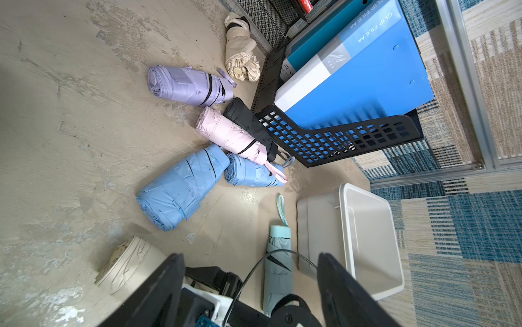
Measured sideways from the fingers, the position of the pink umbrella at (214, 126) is 68 mm to the left.
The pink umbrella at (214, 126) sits 330 mm from the camera.
